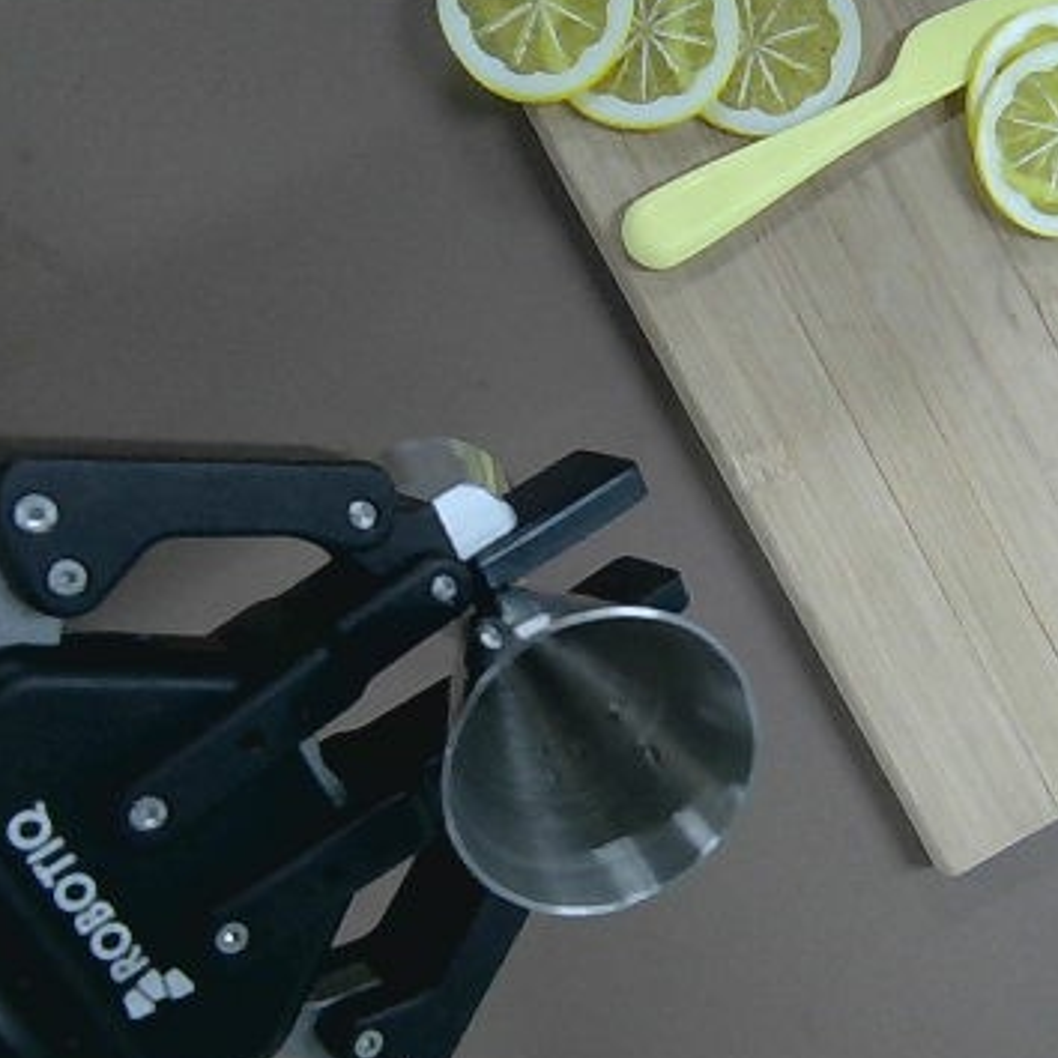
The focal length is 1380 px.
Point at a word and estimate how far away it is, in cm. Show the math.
Position in the image: (37, 841)
Endpoints: (9, 817), (160, 998)
Apparent size = √((160 - 9)² + (998 - 817)²) = 236 px
Actual size ≈ 3.6 cm
Distance = focal length × actual size / apparent size = 1380 × 3.6 / 236 = 21.1 cm
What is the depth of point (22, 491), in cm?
19.5
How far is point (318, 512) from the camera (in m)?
0.219
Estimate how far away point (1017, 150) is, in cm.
41.5
